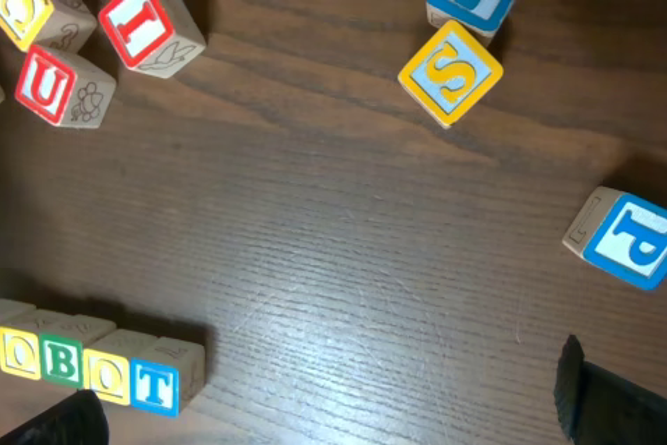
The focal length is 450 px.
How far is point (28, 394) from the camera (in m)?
0.31
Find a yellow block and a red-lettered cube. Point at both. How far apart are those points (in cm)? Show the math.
Yellow block: pixel (24, 21), depth ≈ 21.4 cm
Red-lettered cube: pixel (64, 88), depth ≈ 21.6 cm
Difference in the image plane ≈ 3.6 cm
Depth difference = 21.6 − 21.4 = 0.2 cm
Total distance = √(difference in the image plane² + depth difference²) = √(3.6² + 0.2²) = 3.6 cm
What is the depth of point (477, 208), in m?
0.21
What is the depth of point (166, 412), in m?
0.24
